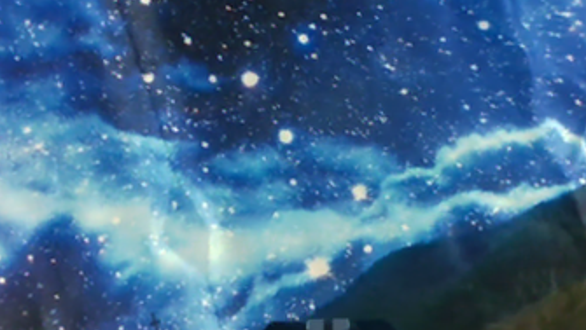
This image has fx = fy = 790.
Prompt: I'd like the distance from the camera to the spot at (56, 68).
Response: 45.7 centimetres

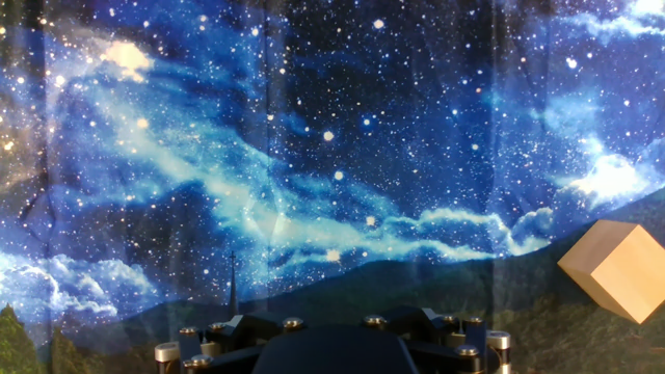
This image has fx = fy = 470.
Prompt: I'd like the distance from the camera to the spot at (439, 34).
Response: 44.5 centimetres

